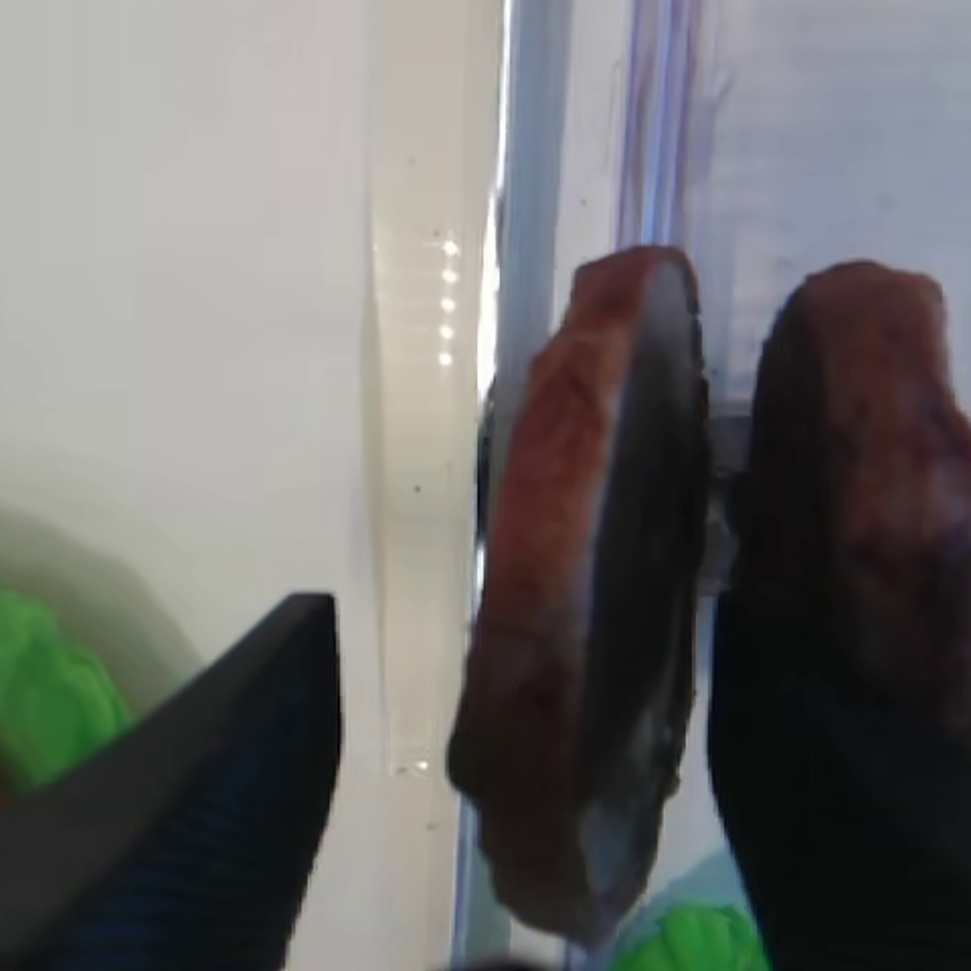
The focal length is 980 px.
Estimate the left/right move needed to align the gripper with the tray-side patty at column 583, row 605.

The lateral move that lines the hand up with the tray-side patty at column 583, row 605 is 0.006m right.

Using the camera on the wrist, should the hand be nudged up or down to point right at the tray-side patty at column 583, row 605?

To face the tray-side patty at column 583, row 605 head-on, the arm should shift in its camera frame up.

